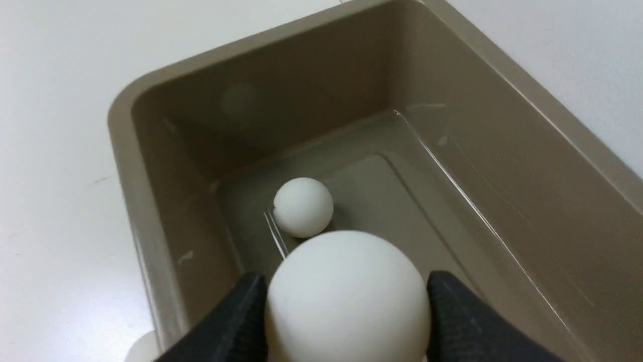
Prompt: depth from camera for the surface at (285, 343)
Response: It's about 0.095 meters away.

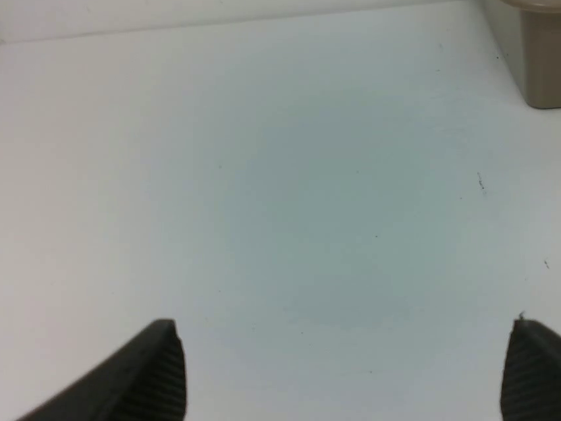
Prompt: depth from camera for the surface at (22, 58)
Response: It's about 0.568 meters away.

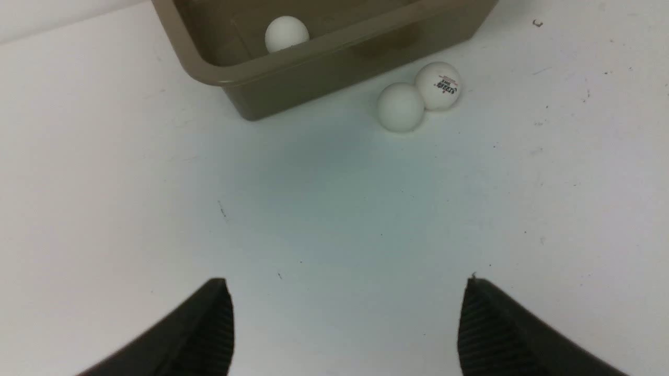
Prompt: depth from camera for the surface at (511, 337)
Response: It's about 0.089 meters away.

